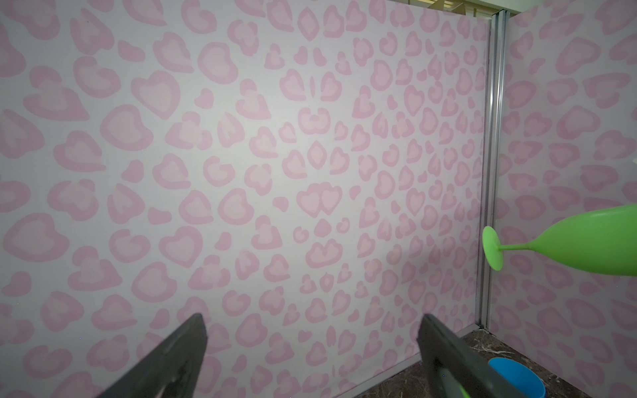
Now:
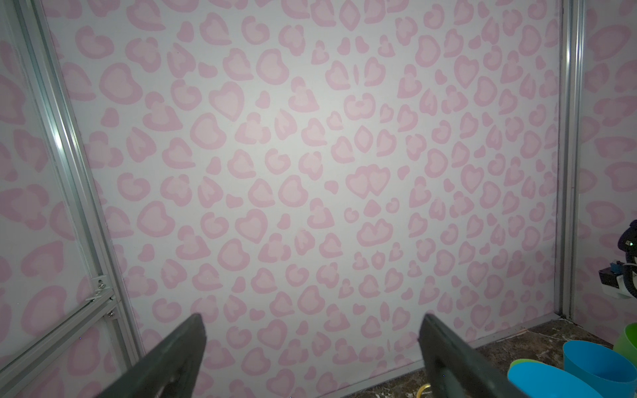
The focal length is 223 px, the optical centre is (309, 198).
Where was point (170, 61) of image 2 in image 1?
[75, 32]
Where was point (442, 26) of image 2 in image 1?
[395, 54]
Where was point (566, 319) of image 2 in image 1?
[484, 330]
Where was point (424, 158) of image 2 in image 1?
[375, 179]
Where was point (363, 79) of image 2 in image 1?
[319, 92]
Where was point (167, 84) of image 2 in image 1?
[68, 60]
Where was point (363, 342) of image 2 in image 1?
[307, 371]
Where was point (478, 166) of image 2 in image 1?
[421, 191]
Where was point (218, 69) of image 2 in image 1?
[147, 54]
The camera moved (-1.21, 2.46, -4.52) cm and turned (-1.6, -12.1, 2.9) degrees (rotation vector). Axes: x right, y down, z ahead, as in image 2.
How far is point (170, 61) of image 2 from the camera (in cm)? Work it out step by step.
In image 1: (75, 32)
Lens distortion: small, but non-square pixels can throw off triangulation
Depth by eye ≈ 45.1 cm
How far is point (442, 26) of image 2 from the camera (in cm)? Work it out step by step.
In image 1: (395, 54)
Lens distortion: small, but non-square pixels can throw off triangulation
Depth by eye ≈ 55.5 cm
